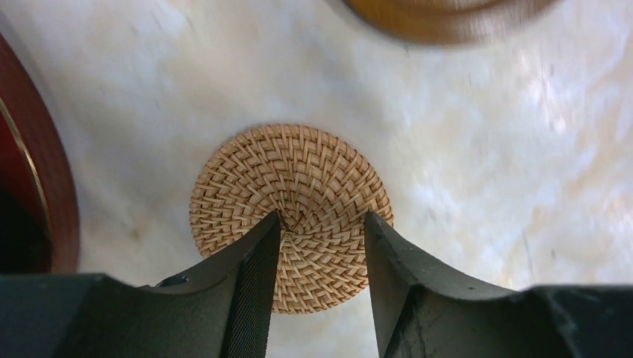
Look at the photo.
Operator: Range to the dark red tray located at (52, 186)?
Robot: Roughly 14.1 cm.
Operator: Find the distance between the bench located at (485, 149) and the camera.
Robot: It's roughly 14.5 cm from the lens.
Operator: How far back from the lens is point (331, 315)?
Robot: The depth is 17.7 cm.
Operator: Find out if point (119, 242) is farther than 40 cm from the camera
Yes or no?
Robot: No.
